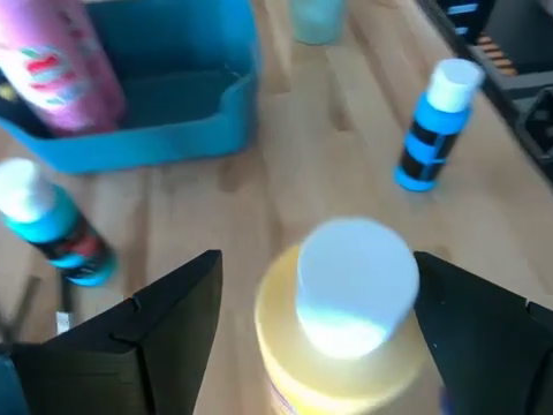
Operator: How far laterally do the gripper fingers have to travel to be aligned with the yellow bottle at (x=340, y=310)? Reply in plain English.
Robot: To be in line with the yellow bottle at (x=340, y=310), the fingertips should slide 0.2 cm right.
